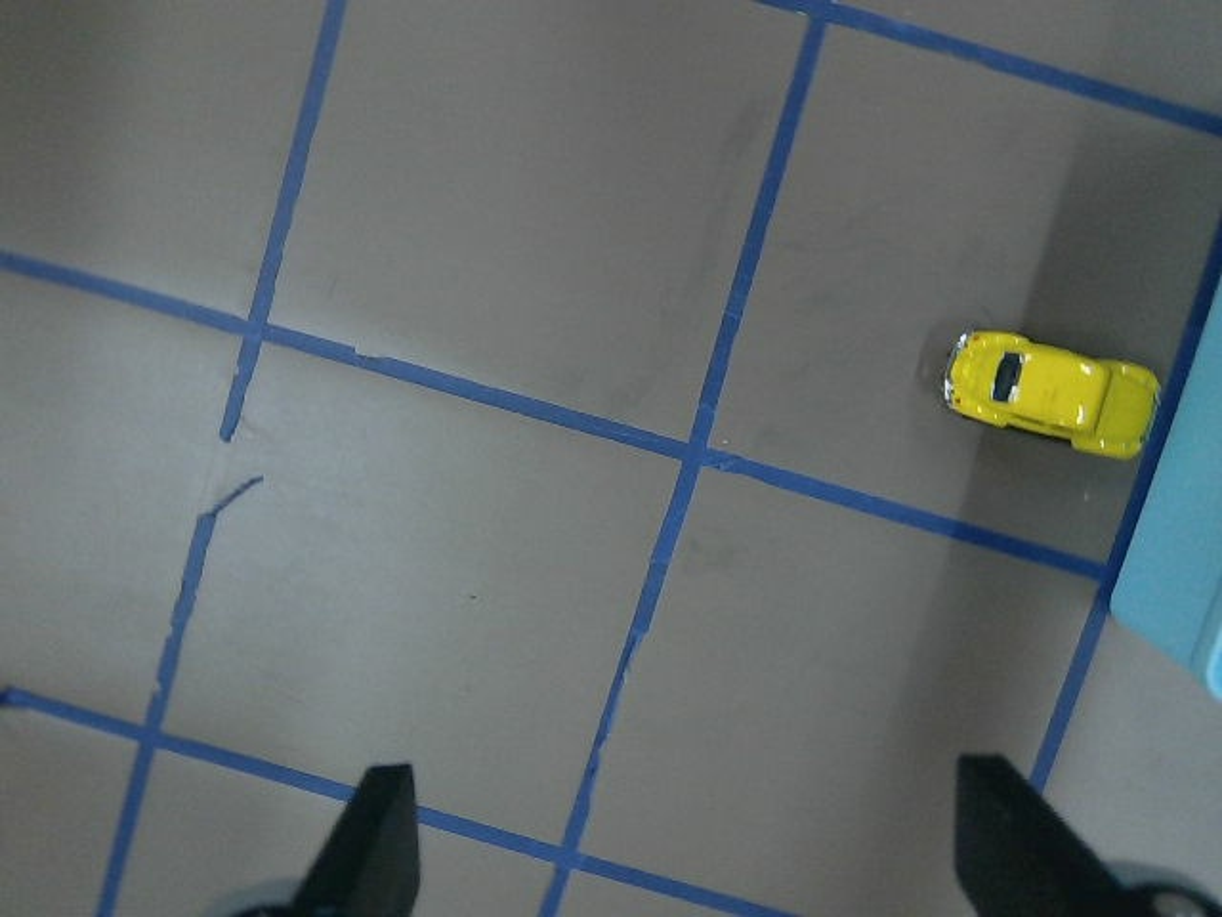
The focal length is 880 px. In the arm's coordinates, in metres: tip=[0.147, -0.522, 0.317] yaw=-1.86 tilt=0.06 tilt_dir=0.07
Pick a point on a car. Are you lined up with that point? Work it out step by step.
Car: at (1007, 381)
Where the gripper would land: (652, 542)
Offset right in the image ~ 0.182 m
Offset up in the image ~ 0.084 m
Image right, in the arm's axes = (cos(yaw), sin(yaw)) = (cos(-1.86), sin(-1.86)) = (-0.285, -0.958)
Image up, in the arm's axes = (-sin(yaw), cos(yaw)) = (0.958, -0.285)
Move = offset right * image right + offset up * image up = 0.182 * (-0.285, -0.958) + 0.084 * (0.958, -0.285) = (0.029, -0.198) m
New position = tip + move = (0.147, -0.522) + (0.029, -0.198) = (0.176, -0.720) m
Length of the move = sqrt(0.029**2 + (-0.198)**2) = 0.200 m
Lined up (within 0.02 m)? 0.200 >= 0.02, so no
